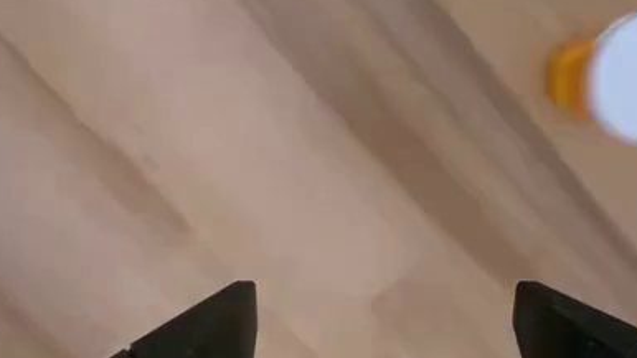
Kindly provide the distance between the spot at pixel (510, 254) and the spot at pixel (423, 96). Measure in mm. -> approx 106 mm
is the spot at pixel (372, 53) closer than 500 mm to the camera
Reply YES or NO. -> YES
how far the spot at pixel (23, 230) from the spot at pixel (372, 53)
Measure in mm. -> ~241 mm
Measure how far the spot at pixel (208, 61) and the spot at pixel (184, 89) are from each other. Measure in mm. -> My estimate is 22 mm.
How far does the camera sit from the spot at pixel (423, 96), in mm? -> The camera is 297 mm from the spot at pixel (423, 96).
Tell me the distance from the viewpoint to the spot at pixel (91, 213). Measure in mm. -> Approximately 333 mm.
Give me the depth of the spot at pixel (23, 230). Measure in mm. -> It's roughly 340 mm from the lens.
